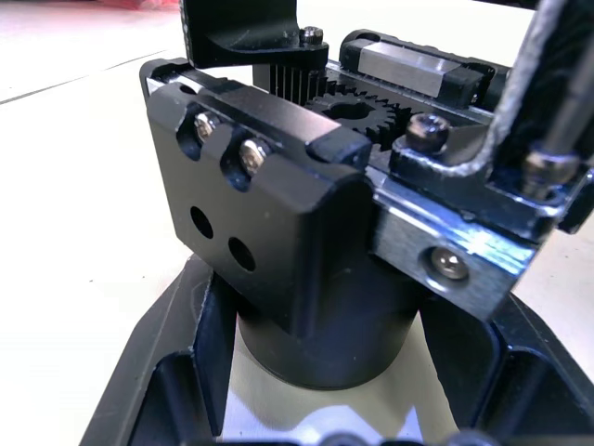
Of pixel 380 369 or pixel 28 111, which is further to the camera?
pixel 28 111

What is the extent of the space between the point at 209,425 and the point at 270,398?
0.03 metres

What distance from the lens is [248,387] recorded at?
0.09 m

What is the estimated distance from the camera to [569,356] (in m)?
0.06

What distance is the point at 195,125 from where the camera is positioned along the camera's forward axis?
2.27 inches

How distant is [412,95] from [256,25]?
32mm

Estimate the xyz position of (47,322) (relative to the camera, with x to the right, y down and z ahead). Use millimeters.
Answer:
(-66, 27, 97)

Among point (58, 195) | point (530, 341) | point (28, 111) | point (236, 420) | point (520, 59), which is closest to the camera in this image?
point (520, 59)

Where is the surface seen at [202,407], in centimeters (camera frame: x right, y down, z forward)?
(-1.6, 3.2, 6.2)

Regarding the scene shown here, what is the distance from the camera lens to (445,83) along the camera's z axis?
0.07m

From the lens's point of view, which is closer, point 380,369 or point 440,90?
point 440,90

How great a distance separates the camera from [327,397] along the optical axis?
89 millimetres

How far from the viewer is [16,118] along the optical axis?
0.586 ft

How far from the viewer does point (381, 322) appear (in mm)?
71

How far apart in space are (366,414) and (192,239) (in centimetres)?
5.9

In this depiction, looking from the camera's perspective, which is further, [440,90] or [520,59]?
[440,90]

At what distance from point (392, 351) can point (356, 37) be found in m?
0.07

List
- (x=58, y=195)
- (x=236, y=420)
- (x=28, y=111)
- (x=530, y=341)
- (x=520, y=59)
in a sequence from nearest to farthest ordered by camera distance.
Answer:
1. (x=520, y=59)
2. (x=530, y=341)
3. (x=236, y=420)
4. (x=58, y=195)
5. (x=28, y=111)

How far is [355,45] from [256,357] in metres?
0.07

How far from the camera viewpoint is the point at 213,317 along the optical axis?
65 millimetres

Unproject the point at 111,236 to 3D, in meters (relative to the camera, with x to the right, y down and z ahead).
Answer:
(-0.061, 0.005, 0.121)

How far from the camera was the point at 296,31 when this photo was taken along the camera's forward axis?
0.07 m

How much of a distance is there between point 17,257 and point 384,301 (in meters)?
0.11
